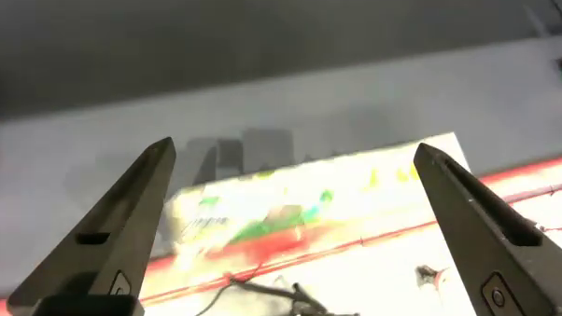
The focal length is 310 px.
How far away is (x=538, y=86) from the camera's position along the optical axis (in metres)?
0.356

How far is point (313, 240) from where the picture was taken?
27.5cm

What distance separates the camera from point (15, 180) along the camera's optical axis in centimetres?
24.2

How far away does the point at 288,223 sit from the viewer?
0.691 ft

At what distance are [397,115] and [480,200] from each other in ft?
0.763

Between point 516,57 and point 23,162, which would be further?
point 516,57

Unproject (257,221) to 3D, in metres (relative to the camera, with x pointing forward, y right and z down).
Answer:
(0.207, -0.016, 0.043)

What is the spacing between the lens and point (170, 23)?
31.9cm

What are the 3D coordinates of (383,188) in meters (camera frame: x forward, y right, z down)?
(0.228, 0.076, 0.023)

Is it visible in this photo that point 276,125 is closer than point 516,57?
Yes

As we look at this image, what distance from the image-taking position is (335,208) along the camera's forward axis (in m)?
0.217

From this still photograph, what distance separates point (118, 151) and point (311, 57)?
0.209 meters

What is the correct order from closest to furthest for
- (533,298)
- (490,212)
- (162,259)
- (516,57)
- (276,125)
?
1. (533,298)
2. (490,212)
3. (162,259)
4. (276,125)
5. (516,57)

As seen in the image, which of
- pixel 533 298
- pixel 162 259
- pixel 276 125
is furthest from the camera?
pixel 276 125

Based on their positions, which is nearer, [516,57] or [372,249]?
[372,249]

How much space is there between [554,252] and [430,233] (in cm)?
23.4

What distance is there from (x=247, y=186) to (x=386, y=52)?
0.765 ft

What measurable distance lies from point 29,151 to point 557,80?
0.552 m

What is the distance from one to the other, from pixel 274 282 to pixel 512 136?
28.5 cm

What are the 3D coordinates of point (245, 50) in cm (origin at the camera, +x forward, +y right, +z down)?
(31.7, -3.7, -11.0)

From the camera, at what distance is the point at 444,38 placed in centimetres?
36.3

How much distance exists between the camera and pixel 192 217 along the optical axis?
20.4cm

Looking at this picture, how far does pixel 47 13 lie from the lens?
1.004 ft
